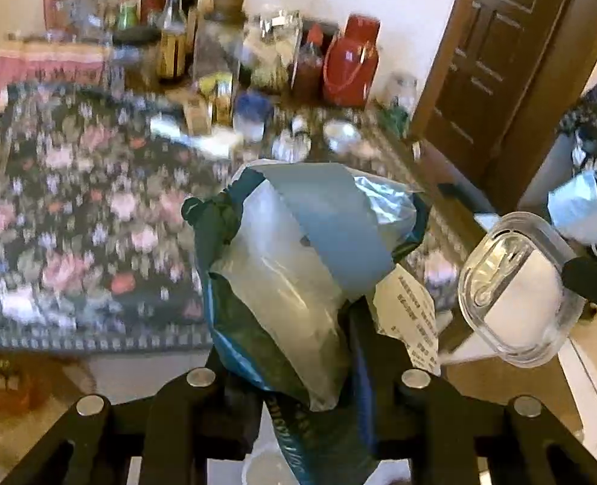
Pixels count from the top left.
Q: Next: the point at (459, 207) or the point at (364, 187), which is closer to the camera?
A: The point at (364, 187).
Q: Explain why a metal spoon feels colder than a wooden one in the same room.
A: Metal conducts heat away from your hand faster than wood does.
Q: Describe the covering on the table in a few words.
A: A dark floral tablecloth
Q: Distance of the point at (90, 286) from the lens? No need to be exact.
A: 359 millimetres.
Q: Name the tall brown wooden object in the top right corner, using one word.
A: Door
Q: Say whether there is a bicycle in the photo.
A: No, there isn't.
Q: So how far away from us is the green bag seen at (303, 273) in this picture? No need to be exact.
A: 95 millimetres.
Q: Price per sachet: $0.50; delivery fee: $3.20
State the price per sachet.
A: $0.50 per sachet
